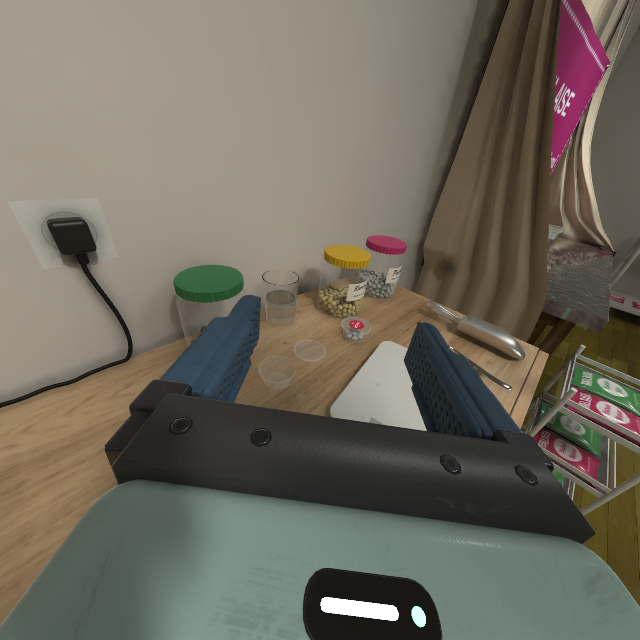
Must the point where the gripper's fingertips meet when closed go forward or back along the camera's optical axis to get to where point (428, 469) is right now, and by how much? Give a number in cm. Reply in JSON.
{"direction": "back", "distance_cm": 9.6}

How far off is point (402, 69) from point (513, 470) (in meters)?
0.800

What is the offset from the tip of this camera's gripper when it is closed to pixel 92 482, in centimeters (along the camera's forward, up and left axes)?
(12.6, -16.8, 25.3)

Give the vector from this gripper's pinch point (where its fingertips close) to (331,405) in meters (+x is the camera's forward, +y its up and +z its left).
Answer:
(0.238, -0.122, -0.008)

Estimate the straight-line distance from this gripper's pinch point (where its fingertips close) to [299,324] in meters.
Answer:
0.404

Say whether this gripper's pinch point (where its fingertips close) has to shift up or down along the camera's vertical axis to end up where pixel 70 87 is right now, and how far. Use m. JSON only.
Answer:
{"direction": "up", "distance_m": 0.249}

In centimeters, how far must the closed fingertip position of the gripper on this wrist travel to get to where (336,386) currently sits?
28.8

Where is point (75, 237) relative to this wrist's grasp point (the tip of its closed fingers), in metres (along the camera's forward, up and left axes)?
(0.157, 0.104, 0.301)

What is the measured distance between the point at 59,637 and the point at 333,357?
1.485 feet

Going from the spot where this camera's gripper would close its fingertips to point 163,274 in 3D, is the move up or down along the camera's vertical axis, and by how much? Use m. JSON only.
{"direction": "up", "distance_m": 0.080}

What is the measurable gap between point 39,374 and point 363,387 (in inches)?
18.33

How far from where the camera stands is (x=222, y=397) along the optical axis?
0.329ft

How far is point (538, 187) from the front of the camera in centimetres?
75.0

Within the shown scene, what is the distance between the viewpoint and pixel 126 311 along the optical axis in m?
0.410

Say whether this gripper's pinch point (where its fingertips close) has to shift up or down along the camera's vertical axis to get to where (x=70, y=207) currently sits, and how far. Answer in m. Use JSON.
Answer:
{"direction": "up", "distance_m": 0.141}

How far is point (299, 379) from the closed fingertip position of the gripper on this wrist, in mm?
292

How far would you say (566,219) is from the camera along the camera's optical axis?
1.705m

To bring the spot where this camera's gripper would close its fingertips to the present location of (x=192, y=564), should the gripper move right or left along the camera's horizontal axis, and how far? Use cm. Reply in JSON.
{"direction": "left", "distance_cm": 2.8}

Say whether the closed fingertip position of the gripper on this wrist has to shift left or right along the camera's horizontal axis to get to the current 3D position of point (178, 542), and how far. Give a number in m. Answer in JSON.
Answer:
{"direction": "left", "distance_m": 0.031}

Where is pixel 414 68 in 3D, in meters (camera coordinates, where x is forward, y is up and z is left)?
(0.603, 0.583, -0.219)
